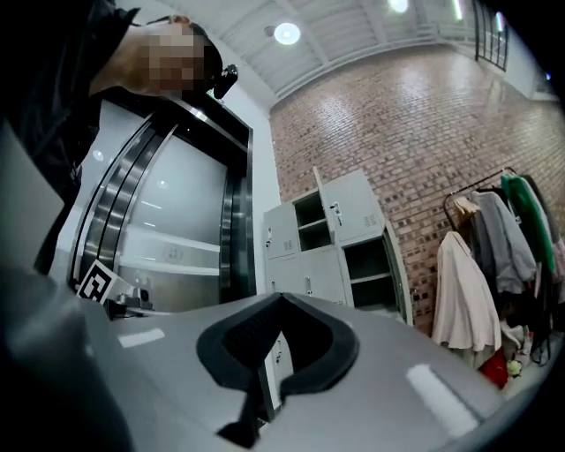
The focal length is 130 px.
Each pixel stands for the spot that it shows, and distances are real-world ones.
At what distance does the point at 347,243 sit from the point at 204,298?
1030mm

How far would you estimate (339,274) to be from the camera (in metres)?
0.733

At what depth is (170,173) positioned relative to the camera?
87.1cm

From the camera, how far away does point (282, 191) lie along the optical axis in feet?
6.128

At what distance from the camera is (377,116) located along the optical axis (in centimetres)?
130.7

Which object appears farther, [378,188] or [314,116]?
[314,116]

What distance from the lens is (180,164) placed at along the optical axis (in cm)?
96.5

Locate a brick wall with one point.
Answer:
[424,115]

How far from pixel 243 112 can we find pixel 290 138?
40.16 inches

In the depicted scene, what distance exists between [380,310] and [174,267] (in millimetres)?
1324

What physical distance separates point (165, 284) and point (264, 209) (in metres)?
1.102

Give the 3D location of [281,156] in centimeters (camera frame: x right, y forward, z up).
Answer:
(-3.7, 219.4, 119.8)

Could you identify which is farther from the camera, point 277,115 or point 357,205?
point 277,115

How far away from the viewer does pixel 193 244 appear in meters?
0.883

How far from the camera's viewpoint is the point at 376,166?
1.186m

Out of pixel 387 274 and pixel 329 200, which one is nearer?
pixel 387 274

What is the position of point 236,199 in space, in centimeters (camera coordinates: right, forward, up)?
(-49.1, 133.6, 26.0)

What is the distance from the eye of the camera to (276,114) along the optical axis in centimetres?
305.0
